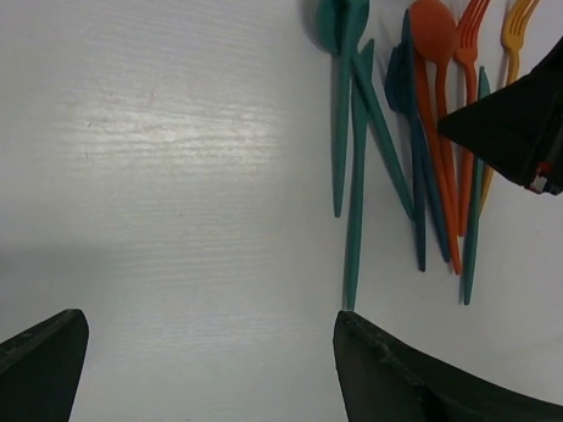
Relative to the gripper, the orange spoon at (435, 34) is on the right.
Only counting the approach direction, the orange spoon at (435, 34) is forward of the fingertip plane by 24.4 cm.
